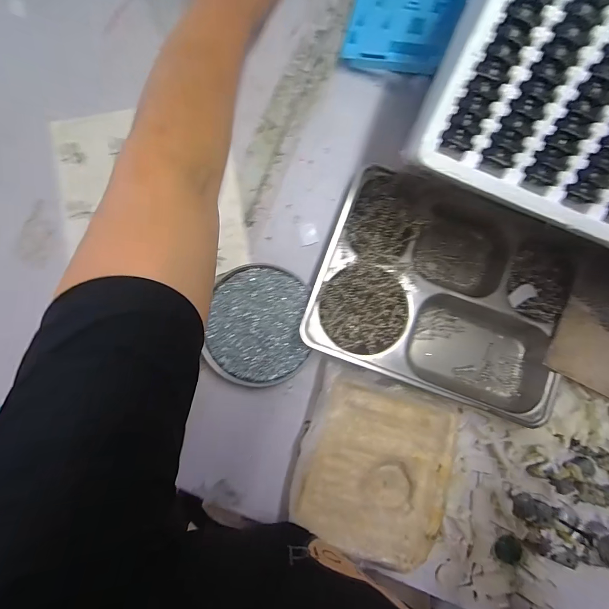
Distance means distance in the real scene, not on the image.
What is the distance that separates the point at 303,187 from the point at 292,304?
0.486ft

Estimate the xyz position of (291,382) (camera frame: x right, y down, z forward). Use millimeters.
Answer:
(-15, 94, 385)

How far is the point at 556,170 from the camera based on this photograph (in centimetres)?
23.0

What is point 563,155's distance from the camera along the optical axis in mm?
226

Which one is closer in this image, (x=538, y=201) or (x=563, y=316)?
(x=538, y=201)

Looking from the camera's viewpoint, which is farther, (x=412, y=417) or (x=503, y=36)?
(x=412, y=417)

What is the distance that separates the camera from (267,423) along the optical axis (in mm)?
381

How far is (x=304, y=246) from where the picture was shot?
391mm

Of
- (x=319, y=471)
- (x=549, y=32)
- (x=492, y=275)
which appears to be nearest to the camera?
(x=549, y=32)

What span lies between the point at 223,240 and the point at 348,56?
0.912ft

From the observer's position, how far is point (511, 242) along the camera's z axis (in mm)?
374

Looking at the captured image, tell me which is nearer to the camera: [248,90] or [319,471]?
[319,471]

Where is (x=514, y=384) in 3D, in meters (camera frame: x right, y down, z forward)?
(0.246, 0.093, 0.375)

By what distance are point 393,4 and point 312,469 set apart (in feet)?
1.835

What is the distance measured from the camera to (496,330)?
1.299 feet

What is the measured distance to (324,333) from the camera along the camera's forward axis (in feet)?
1.135

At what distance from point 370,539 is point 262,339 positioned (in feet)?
0.811

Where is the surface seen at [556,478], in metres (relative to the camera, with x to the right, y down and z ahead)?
(0.292, 0.201, 0.372)

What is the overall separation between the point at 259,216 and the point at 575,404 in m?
0.424

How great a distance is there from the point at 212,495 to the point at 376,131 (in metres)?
0.480

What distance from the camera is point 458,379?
1.261 feet

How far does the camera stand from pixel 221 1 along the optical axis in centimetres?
26.8

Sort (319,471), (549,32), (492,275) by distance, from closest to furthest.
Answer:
1. (549,32)
2. (319,471)
3. (492,275)
